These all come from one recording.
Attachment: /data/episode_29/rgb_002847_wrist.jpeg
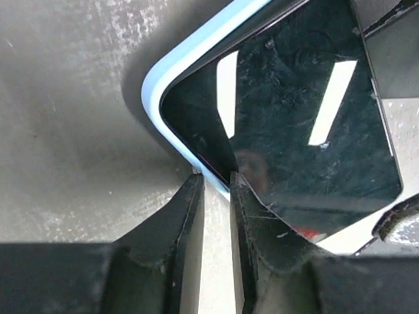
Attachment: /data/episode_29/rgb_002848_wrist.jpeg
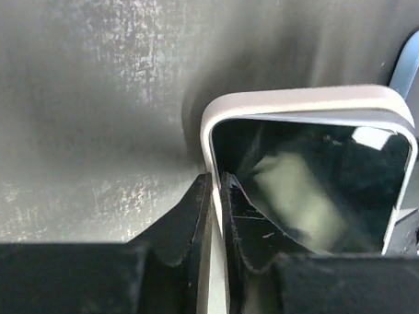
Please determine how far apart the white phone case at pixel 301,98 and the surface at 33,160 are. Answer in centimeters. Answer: 8.7 cm.
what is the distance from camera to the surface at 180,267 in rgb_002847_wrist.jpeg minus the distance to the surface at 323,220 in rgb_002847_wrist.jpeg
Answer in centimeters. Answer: -12.3 cm.
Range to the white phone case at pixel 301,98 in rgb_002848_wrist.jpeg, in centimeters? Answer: 11.9 cm.
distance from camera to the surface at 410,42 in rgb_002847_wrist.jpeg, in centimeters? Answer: 14.8 cm.
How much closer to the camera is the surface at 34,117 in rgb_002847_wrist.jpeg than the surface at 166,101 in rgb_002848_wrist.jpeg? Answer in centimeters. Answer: 2.1 cm.
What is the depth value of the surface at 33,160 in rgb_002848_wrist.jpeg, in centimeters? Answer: 10.9 cm.
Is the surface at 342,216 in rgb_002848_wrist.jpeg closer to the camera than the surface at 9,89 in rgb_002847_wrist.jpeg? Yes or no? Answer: No.
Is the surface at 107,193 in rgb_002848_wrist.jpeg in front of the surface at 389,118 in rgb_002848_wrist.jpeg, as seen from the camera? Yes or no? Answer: No.
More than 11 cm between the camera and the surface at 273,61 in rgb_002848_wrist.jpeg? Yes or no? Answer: Yes.
